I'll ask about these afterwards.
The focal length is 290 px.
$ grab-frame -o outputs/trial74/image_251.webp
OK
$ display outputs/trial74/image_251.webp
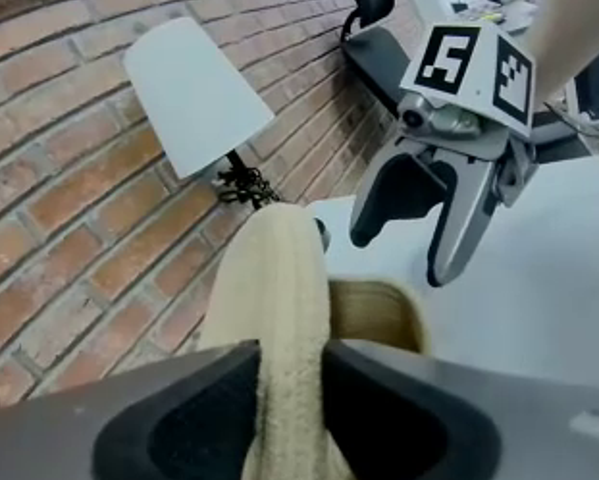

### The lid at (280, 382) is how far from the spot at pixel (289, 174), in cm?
About 54.9 cm.

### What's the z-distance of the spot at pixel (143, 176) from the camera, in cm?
38.2 cm or so.

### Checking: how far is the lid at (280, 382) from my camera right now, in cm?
Depth: 10.4 cm.

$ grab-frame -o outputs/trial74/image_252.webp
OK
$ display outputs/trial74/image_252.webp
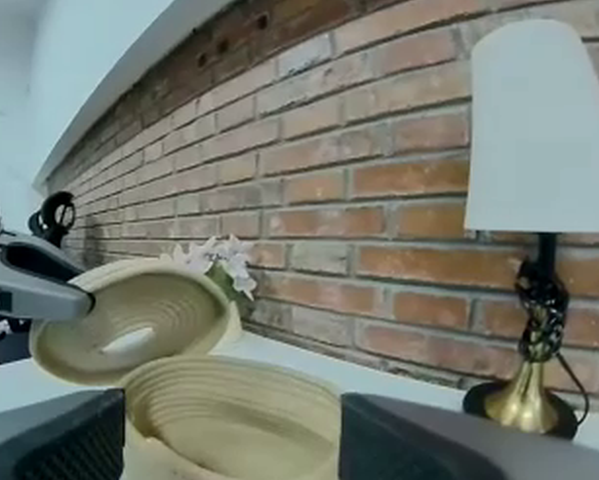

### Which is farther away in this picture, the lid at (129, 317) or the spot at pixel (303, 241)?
Probably the spot at pixel (303, 241).

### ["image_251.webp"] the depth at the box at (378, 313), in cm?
It's about 26.5 cm away.

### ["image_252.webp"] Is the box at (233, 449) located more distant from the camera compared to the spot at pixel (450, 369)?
no

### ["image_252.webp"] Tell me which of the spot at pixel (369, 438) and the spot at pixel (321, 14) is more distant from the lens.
The spot at pixel (321, 14) is farther.

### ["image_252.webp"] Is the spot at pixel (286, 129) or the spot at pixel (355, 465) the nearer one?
The spot at pixel (355, 465) is closer.

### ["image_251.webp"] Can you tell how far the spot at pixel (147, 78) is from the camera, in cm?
I'd estimate 28.5 cm.

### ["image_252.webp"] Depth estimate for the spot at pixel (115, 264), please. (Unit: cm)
The depth is 22.5 cm.

